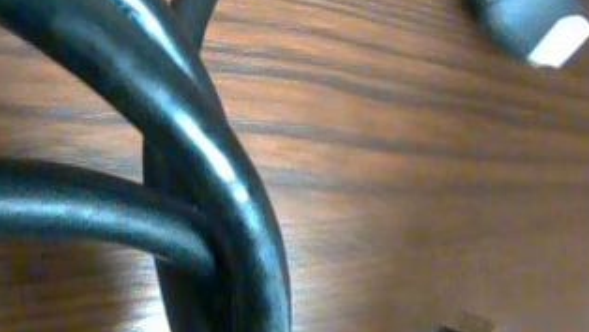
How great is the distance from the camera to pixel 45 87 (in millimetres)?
92

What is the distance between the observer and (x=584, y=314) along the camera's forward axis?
21.1 cm

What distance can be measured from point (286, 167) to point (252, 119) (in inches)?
0.51

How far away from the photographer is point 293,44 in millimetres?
123

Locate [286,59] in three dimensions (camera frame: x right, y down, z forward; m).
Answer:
(-0.002, -0.021, 0.122)

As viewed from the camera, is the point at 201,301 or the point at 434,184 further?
the point at 434,184

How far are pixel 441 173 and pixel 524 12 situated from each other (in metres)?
0.045

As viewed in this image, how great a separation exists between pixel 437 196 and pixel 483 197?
0.019m

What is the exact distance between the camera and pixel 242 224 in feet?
0.223

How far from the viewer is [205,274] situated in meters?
0.073

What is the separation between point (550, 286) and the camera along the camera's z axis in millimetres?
195

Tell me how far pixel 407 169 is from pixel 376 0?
0.132 ft

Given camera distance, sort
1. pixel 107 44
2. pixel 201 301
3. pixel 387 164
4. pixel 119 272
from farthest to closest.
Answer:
pixel 387 164, pixel 119 272, pixel 201 301, pixel 107 44

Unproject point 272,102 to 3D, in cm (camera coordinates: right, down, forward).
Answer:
(-0.4, -1.3, 12.1)

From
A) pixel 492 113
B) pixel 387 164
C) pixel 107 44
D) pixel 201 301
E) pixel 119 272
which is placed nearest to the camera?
pixel 107 44

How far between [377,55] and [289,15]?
1.04 inches

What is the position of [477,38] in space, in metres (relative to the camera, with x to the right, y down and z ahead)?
(0.047, -0.033, 0.162)

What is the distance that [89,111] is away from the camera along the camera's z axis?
9.7cm

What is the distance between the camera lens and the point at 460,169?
0.530ft

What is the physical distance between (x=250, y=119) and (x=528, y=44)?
8.3 cm

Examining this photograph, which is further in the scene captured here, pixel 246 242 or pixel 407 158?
pixel 407 158

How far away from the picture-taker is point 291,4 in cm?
12.2
